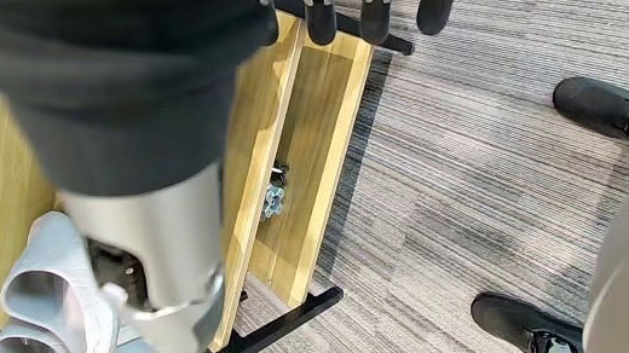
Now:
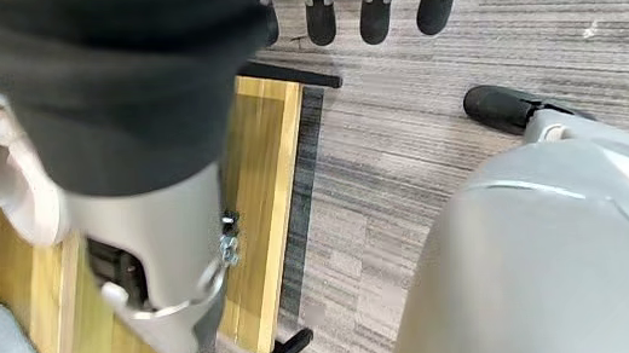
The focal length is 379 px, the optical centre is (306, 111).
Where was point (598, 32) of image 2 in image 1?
out of view
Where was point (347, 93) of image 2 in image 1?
[417, 62]
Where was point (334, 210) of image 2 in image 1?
[383, 180]
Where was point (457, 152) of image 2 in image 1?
[534, 143]
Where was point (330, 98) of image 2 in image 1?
[398, 65]
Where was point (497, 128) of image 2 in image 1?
[588, 125]
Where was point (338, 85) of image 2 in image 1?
[409, 51]
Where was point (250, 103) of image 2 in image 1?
[316, 57]
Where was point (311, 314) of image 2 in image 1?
[343, 275]
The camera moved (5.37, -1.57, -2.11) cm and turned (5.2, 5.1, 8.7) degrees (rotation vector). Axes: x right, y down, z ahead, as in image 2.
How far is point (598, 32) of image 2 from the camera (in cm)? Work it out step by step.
Same point in image 1: out of view, so can't triangulate
Depth ≈ 53.1 cm
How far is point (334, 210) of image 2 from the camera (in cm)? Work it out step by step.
Same point in image 1: (383, 180)
Lens distortion: small
Corrected for the turn = (383, 180) rotated by (-5.2, -5.1, -8.7) degrees = (362, 205)
Shift in x = 362 − 334 = 28 px
Pixels from centre = 362 − 306 = 56 px
Depth = (focal length × move right − pixels from centre × move ahead) / shift = (379 × 5.37 − 56 × (-2.11)) / 28 = (2035.23 − (-118.16)) / 28 = 2153.39 / 28 = 76.9 cm
